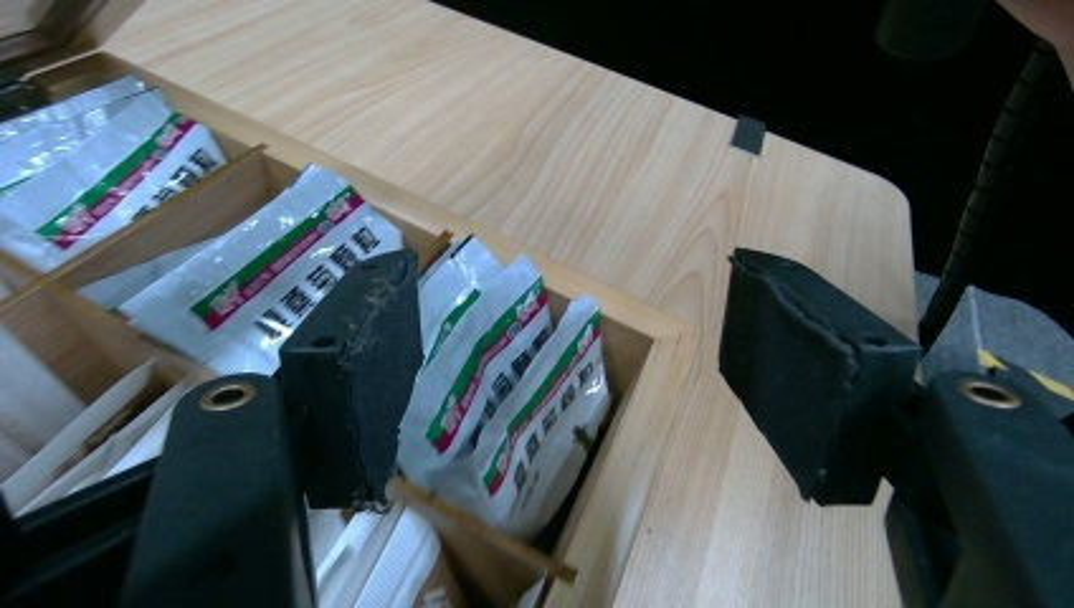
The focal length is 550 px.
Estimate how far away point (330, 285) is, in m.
0.15
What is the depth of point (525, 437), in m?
0.13
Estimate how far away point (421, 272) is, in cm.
15.7
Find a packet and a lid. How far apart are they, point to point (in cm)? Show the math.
Packet: pixel (226, 307), depth ≈ 13.6 cm
Lid: pixel (49, 29), depth ≈ 16.8 cm
Offset in the image plane ≈ 11.2 cm
Depth offset = 16.8 − 13.6 = 3.2 cm
Straight-line distance = √(offset in the image plane² + depth offset²) = √(11.2² + 3.2²) = 11.6 cm
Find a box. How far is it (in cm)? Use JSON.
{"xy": [576, 558], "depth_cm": 11.0}
